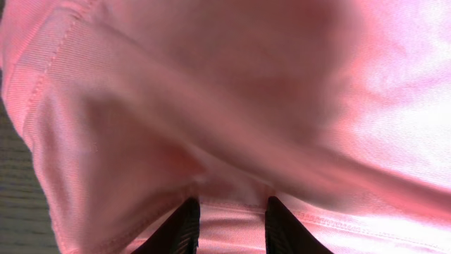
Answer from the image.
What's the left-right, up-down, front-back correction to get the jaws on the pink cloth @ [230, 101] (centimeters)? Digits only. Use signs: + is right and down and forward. [+0.2, -4.3, +1.2]
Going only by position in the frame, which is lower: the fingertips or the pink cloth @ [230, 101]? the fingertips
